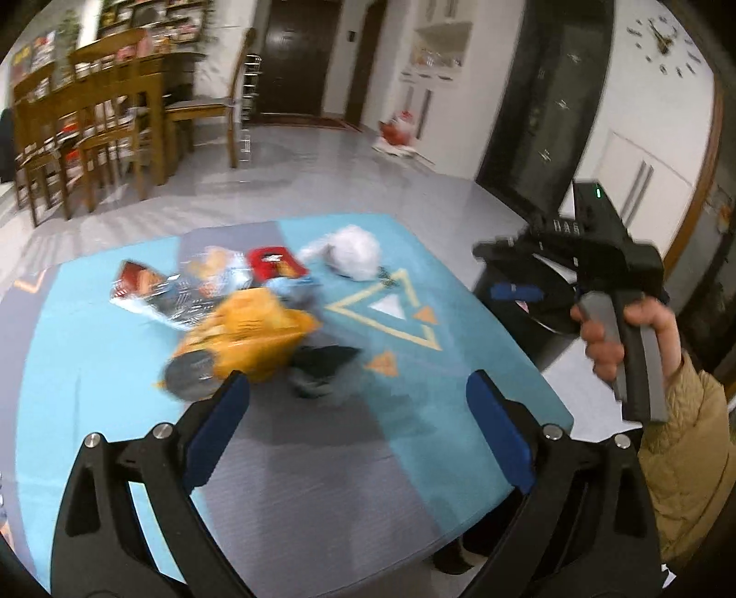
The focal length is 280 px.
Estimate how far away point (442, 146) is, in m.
1.994
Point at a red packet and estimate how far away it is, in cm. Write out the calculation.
Position in the image: (274, 263)
Endpoints: (249, 267), (296, 260)
Apparent size = sqrt((296 - 249)^2 + (267 - 260)^2) = 48 px
True size ≈ 5.5 cm
Distance = focal length * true size / apparent size = 280 * 5.5 / 48 = 32.1 cm
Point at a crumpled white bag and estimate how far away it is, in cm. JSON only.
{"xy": [354, 253], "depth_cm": 35.2}
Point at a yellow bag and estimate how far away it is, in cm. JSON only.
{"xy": [249, 336], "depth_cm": 20.2}
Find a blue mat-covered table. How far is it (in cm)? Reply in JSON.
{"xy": [414, 396], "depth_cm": 27.0}
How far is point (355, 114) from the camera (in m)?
3.383
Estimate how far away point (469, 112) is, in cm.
179.7
